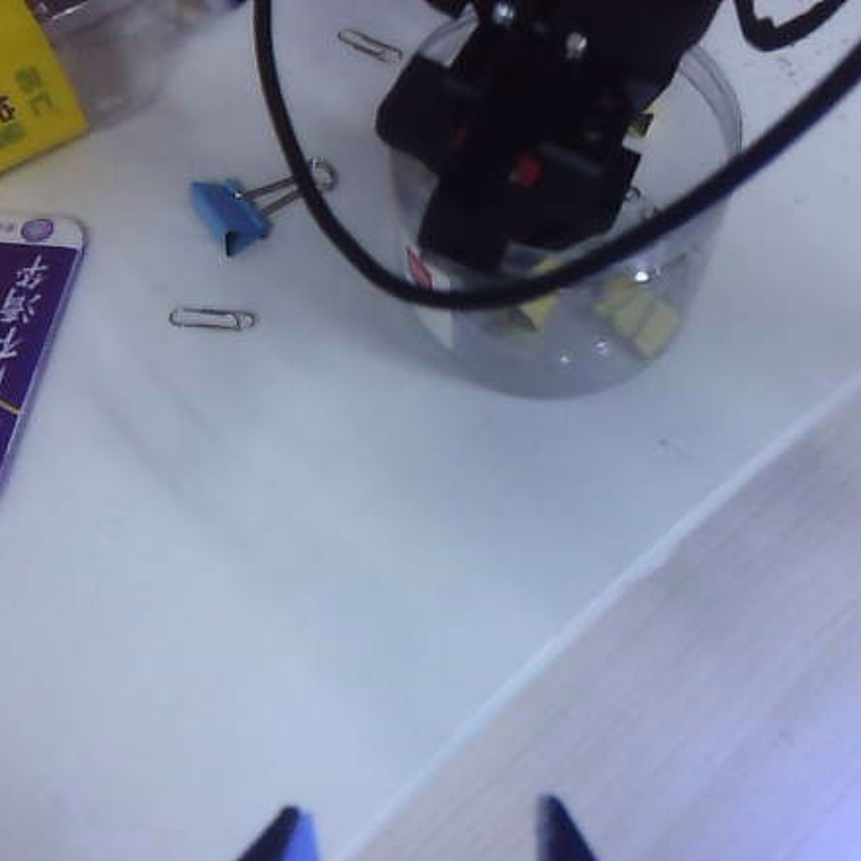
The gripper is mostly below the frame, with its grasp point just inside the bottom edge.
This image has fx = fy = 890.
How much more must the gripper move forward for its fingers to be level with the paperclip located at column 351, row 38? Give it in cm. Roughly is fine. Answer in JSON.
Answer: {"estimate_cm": 32}
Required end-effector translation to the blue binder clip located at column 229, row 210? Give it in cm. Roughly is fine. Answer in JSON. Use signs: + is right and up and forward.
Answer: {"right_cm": -9, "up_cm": 1, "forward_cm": 24}
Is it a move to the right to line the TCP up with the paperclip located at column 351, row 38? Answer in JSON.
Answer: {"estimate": false}
